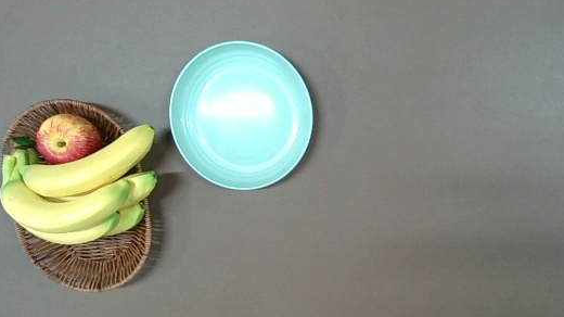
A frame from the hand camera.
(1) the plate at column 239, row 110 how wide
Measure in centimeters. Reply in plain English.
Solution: It's about 19.7 cm across.
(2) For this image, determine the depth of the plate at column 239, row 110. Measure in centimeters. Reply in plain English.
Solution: The plate at column 239, row 110 sits about 58.9 cm away.
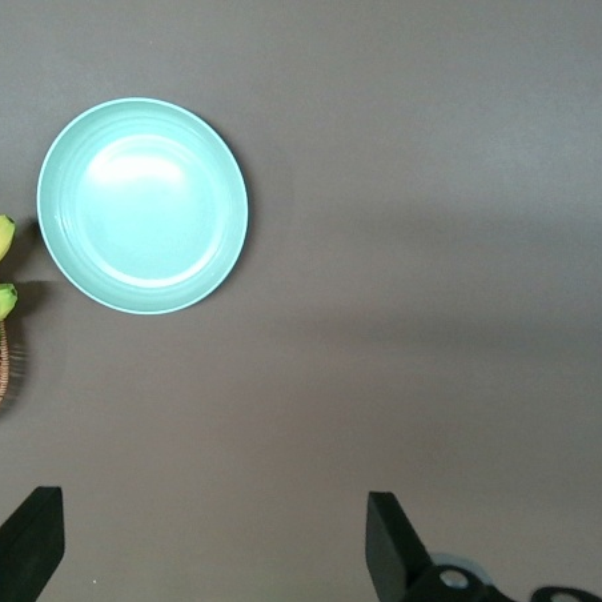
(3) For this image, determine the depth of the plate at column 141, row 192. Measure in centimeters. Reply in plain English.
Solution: The plate at column 141, row 192 sits about 49.4 cm away.
